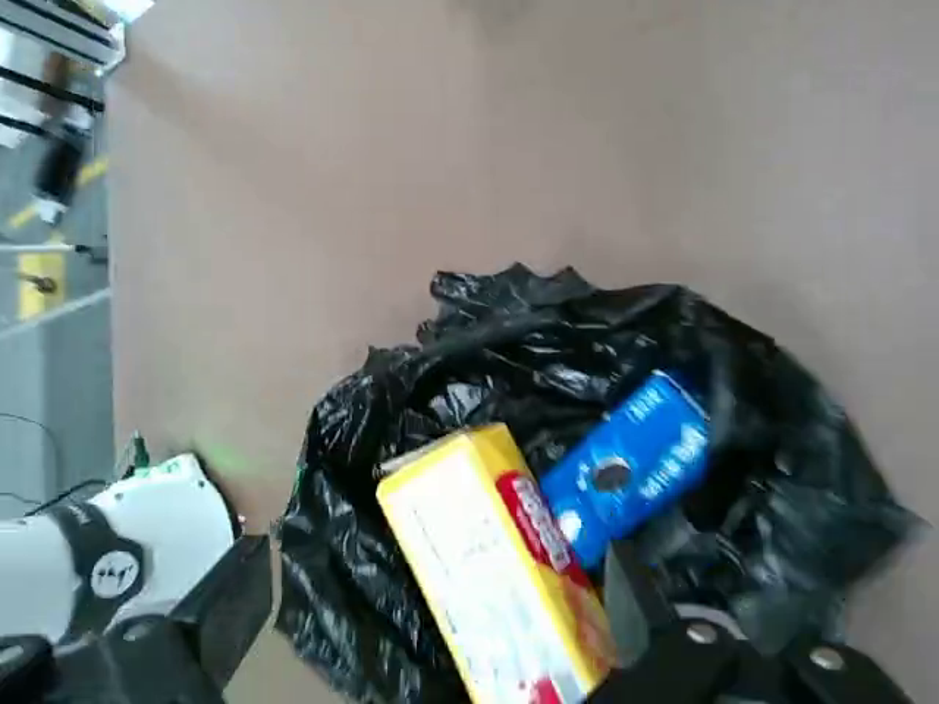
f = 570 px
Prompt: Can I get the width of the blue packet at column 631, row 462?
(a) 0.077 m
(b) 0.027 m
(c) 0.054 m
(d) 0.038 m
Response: c

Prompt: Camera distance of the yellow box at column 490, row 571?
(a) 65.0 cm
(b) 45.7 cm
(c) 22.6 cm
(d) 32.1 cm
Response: d

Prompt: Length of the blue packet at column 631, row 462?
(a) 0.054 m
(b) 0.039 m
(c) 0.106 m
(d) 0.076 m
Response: c

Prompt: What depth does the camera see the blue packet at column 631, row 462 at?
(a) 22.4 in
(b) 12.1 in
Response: b

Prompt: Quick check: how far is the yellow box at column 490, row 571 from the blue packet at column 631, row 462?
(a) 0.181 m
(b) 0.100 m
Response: b

